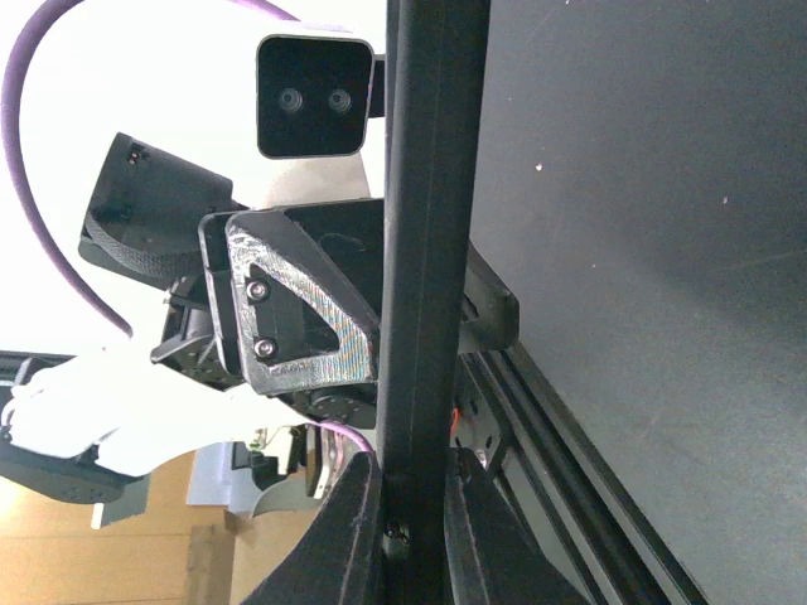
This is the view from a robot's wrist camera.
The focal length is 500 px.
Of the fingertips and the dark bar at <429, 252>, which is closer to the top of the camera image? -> the dark bar at <429, 252>
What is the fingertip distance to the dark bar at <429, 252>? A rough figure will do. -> 48 mm
